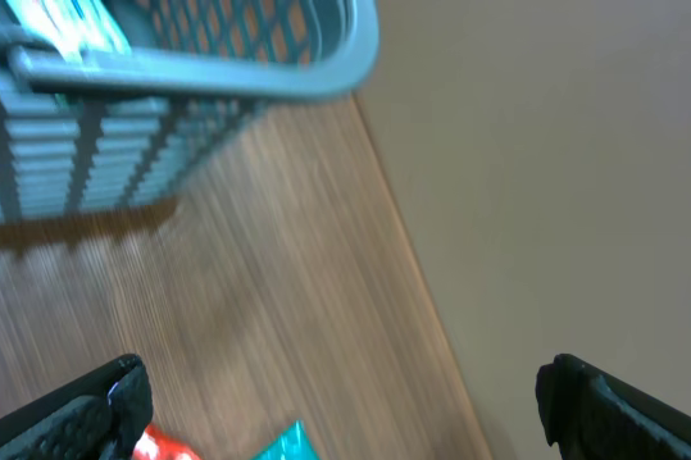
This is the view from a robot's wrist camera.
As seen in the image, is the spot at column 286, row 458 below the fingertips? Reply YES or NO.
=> YES
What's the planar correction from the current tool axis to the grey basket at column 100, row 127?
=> left: 120 millimetres / up: 30 millimetres
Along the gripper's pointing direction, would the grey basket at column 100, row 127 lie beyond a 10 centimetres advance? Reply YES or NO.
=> YES
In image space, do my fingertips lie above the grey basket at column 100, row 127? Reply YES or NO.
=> NO
